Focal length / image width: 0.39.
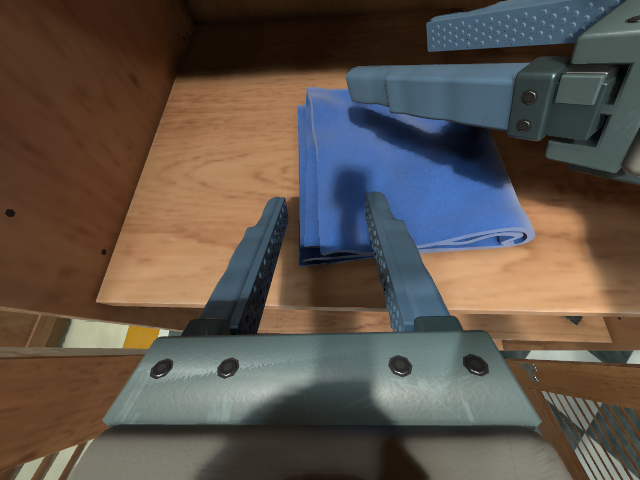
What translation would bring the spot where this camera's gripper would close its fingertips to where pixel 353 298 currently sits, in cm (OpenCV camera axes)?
(2.0, 6.3, 1.9)

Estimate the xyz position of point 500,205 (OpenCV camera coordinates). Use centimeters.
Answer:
(11.6, -2.2, 16.8)

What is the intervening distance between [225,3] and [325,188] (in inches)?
11.58

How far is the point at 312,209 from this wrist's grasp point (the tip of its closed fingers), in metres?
0.030

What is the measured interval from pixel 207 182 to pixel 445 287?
0.214 meters

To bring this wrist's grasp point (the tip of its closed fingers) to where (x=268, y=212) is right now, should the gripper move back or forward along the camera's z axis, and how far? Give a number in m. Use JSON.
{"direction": "back", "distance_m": 0.021}

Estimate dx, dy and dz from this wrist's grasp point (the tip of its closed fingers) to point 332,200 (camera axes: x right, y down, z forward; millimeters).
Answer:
(5, -8, 24)

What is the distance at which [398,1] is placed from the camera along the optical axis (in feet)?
1.004

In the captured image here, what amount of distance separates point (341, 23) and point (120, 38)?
23.2 cm

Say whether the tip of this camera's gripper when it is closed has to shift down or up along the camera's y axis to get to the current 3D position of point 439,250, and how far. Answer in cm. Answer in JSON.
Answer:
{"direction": "down", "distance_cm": 2.9}

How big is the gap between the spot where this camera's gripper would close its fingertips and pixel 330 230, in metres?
0.018

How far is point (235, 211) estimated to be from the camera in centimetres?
22.2

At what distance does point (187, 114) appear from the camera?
27.2cm

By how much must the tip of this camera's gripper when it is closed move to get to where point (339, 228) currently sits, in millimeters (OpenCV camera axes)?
(9, 13, 10)

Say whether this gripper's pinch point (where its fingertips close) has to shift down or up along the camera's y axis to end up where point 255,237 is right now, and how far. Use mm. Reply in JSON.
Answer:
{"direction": "down", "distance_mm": 20}

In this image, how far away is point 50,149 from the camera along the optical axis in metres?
0.170

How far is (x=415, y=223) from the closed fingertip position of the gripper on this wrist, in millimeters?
65

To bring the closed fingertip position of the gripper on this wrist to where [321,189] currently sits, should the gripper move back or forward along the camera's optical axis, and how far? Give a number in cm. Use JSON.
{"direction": "forward", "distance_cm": 3.0}

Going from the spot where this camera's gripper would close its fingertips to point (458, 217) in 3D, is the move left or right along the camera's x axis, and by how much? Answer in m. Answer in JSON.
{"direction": "right", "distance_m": 0.088}

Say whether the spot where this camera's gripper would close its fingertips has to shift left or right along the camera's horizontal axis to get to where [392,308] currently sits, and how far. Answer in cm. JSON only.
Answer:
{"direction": "right", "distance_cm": 2.1}
